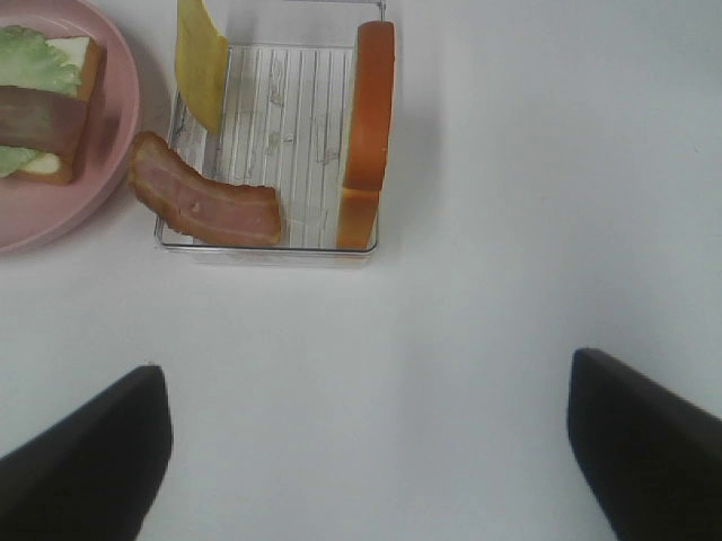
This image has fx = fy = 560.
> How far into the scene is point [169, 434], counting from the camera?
12.0 cm
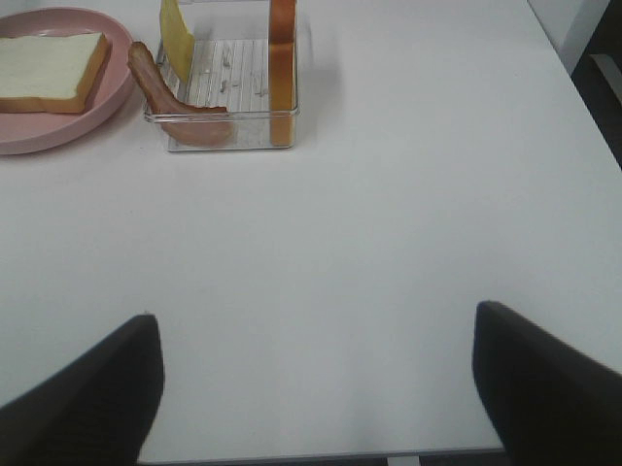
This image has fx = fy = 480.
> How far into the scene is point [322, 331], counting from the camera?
35.3 cm
